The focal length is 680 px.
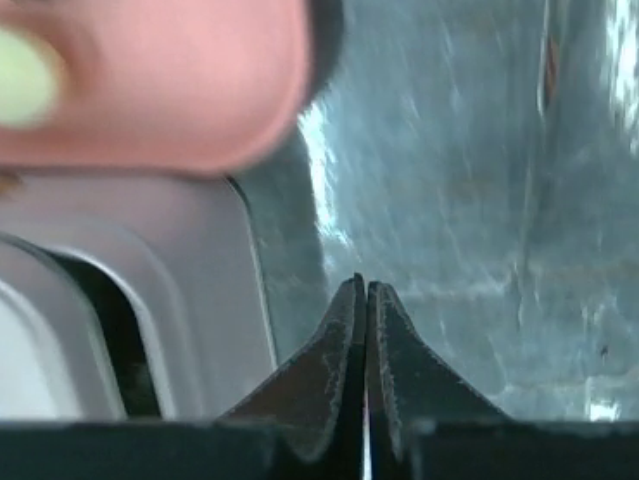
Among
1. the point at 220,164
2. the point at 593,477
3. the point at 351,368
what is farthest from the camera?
the point at 220,164

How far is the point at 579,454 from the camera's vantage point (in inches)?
1.28

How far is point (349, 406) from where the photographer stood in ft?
0.279

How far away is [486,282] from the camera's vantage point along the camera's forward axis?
0.617 feet

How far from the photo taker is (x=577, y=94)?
157mm

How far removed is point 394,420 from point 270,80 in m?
0.119

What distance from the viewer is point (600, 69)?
0.153 meters

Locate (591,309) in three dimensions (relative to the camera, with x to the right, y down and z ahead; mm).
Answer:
(75, 19, 182)

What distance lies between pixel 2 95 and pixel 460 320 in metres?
0.141

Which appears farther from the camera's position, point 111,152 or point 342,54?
point 111,152

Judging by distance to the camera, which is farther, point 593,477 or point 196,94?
point 196,94

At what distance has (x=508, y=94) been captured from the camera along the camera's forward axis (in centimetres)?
16.3

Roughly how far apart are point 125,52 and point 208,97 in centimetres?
2.6

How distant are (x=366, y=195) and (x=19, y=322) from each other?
3.55 inches

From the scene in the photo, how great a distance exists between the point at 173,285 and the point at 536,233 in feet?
0.308

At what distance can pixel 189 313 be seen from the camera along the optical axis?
0.547 feet

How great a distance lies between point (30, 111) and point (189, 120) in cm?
4.2

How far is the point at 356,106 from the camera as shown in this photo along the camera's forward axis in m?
0.176

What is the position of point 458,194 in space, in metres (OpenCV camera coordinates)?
(0.037, -0.012, 0.179)

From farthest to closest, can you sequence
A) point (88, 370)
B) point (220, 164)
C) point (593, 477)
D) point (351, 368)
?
point (220, 164), point (88, 370), point (351, 368), point (593, 477)

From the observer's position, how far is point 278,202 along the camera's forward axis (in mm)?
196

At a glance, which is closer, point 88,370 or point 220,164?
point 88,370

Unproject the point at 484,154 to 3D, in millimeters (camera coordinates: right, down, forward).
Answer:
(43, -22, 171)
